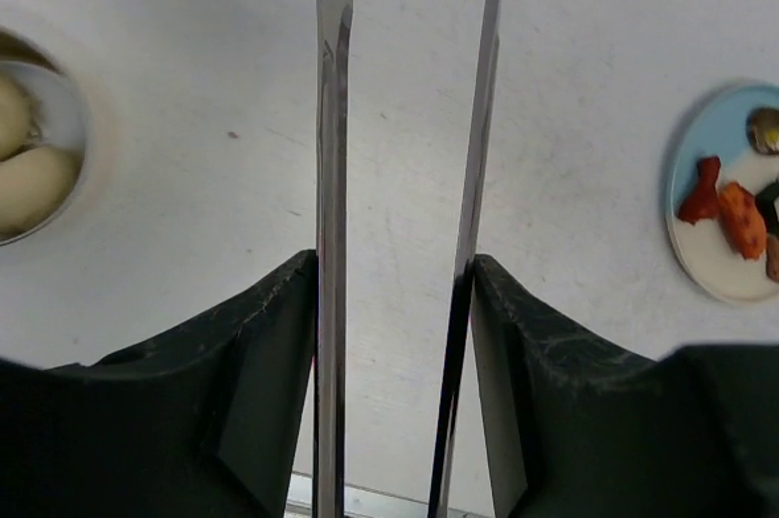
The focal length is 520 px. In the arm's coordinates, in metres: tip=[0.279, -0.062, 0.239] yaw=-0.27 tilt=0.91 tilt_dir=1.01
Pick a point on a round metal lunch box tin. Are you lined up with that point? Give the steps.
Round metal lunch box tin: at (60, 168)
Going straight down, the gripper lands at: (295, 221)
Gap right in the picture ~ -0.135 m
Gap up in the picture ~ 0.033 m
Picture right, in the arm's axes = (cos(yaw), sin(yaw)) = (cos(-0.27), sin(-0.27)) = (0.964, -0.267)
Picture up, in the arm's axes = (-sin(yaw), cos(yaw)) = (0.267, 0.964)
Move = gap right * picture right + gap up * picture up = -0.135 * (0.964, -0.267) + 0.033 * (0.267, 0.964) = (-0.121, 0.068) m
Target = tip + move = (0.279, -0.062) + (-0.121, 0.068) = (0.158, 0.006) m
Distance to move = sqrt((-0.121)**2 + 0.068**2) = 0.139 m
Lined up (within 0.02 m)? 0.139 >= 0.02, so no
